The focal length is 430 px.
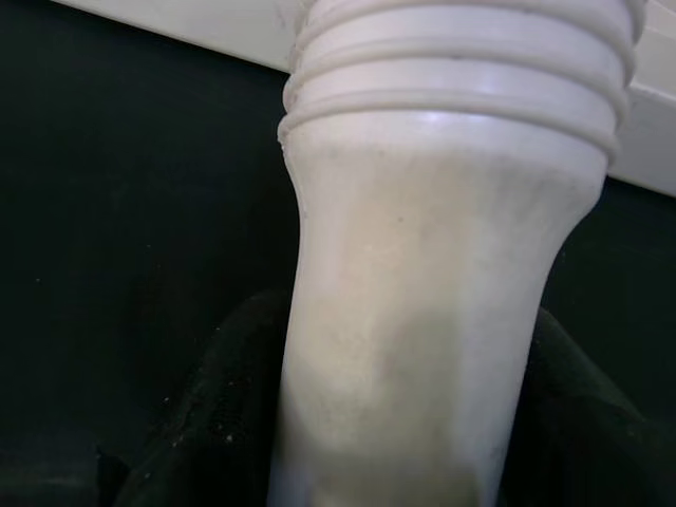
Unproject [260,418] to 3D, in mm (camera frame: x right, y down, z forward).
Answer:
(-12, 25, 64)

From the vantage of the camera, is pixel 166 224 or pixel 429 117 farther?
pixel 166 224

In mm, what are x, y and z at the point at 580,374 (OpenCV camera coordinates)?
(37, 18, 64)

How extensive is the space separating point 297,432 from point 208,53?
12.2cm

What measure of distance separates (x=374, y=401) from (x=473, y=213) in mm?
29

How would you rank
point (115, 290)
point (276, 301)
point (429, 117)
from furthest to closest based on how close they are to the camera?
point (115, 290)
point (276, 301)
point (429, 117)

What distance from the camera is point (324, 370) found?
0.062 metres

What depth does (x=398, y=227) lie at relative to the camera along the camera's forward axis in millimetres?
56

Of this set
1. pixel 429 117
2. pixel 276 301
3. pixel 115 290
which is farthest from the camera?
pixel 115 290

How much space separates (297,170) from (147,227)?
2.76 inches

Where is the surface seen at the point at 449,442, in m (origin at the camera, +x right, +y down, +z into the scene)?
(0.015, 0.027, 0.059)

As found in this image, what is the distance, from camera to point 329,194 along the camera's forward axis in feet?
0.198

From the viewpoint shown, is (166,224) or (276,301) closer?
(276,301)

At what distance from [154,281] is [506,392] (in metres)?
0.093

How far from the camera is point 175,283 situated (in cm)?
11.5

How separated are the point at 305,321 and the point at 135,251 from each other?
73 millimetres

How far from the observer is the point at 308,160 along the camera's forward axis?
0.062 metres

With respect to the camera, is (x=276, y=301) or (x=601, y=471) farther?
(x=276, y=301)

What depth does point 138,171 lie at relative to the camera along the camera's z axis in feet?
0.400

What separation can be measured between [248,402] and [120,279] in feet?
0.230

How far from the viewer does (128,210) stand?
0.388 feet

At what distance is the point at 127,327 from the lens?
0.110 meters

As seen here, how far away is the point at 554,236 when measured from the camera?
60 mm
